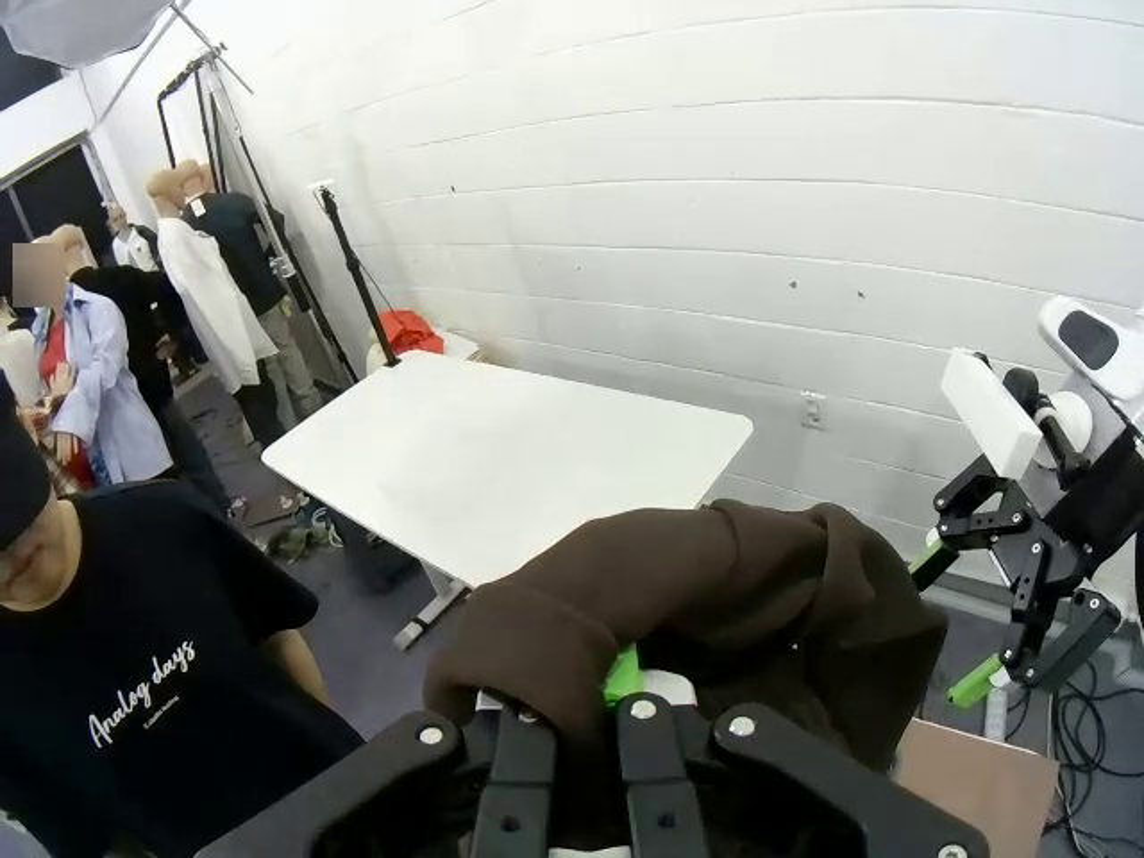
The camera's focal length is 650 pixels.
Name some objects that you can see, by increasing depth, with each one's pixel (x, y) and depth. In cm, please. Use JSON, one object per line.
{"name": "brown cardboard box", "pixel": [1003, 790], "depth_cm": 55.6}
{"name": "orange-red cloth", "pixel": [52, 358], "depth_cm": 167.4}
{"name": "light blue shirt", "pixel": [106, 410], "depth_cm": 171.3}
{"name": "mannequin", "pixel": [102, 429], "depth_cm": 172.2}
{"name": "mannequin", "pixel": [142, 297], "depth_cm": 211.1}
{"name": "black jacket", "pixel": [147, 302], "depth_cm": 215.0}
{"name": "orange-red cloth", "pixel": [404, 329], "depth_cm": 234.3}
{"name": "white shirt", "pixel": [224, 320], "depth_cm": 237.5}
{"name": "black jacket", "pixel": [231, 218], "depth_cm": 262.8}
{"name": "mannequin", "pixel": [233, 218], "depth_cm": 263.5}
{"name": "white shirt", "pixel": [131, 249], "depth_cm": 422.3}
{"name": "mannequin", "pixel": [133, 243], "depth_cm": 422.7}

